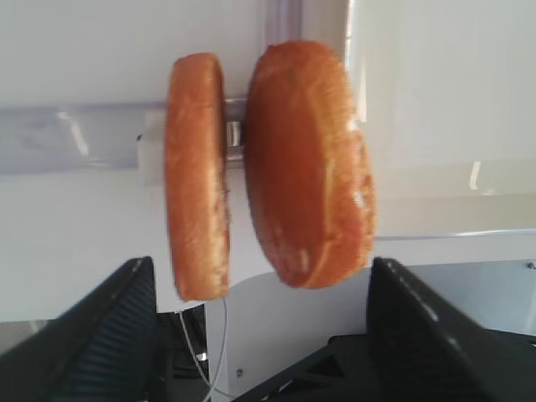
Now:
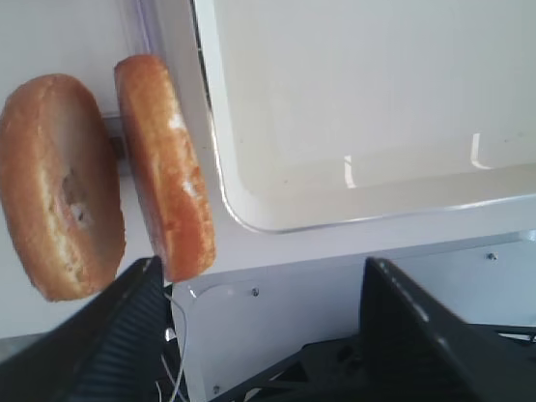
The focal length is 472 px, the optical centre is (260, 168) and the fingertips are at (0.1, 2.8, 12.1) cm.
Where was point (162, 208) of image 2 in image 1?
[327, 217]
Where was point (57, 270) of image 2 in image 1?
[206, 272]
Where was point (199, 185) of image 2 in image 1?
[369, 195]
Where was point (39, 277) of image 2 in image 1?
[185, 278]
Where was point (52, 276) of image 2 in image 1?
[199, 279]
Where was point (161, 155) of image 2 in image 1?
[337, 160]
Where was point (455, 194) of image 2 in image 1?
out of view
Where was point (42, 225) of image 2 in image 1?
[205, 225]
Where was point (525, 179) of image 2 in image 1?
out of view
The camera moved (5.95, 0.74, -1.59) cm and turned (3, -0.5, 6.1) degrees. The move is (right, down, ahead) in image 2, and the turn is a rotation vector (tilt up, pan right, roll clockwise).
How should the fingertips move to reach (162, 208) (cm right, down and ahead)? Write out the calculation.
In image 1: (327, 217)
Lens distortion: small
With the camera's turn undone = (327, 217) rotated by (-3, 0.5, -6.1) degrees = (338, 234)
Shift in x = 338 - 162 = 176 px
Pixels from centre = 338 - 260 = 78 px
Depth = (focal length * move right - pixels from centre * move ahead) / shift = (472 * 5.95 - 78 * (-1.59)) / 176 = (2808.4 - (-124.02)) / 176 = 2932.42 / 176 = 16.7 cm
Right of the camera = (x - centre x) * depth / focal length = (162 - 260) * 16.7 / 472 = -3.5 cm
Down from the camera = (y - centre y) * depth / focal length = (208 - 168) * 16.7 / 472 = 1.4 cm
Offset = (right, down, depth) - fingertips = (-3.5, 1.4, 16.7) - (0.1, 2.8, 12.1) = (-3.6, -1.4, 4.6) cm
Is that point where the fingertips would close? no
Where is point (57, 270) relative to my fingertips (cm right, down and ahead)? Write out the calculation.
In image 1: (206, 272)
Lens distortion: small
With the camera's turn undone = (206, 272) rotated by (-3, 0.5, -6.1) degrees = (222, 303)
Shift in x = 222 - 57 = 165 px
Pixels from centre = 222 - 260 = -38 px
Depth = (focal length * move right - pixels from centre * move ahead) / shift = (472 * 5.95 - (-38) * (-1.59)) / 165 = (2808.4 - 60.42) / 165 = 2747.98 / 165 = 16.7 cm
Right of the camera = (x - centre x) * depth / focal length = (57 - 260) * 16.7 / 472 = -7.2 cm
Down from the camera = (y - centre y) * depth / focal length = (270 - 168) * 16.7 / 472 = 3.6 cm
Offset = (right, down, depth) - fingertips = (-7.2, 3.6, 16.7) - (0.1, 2.8, 12.1) = (-7.3, 0.8, 4.6) cm
Is that point where the fingertips would close? no
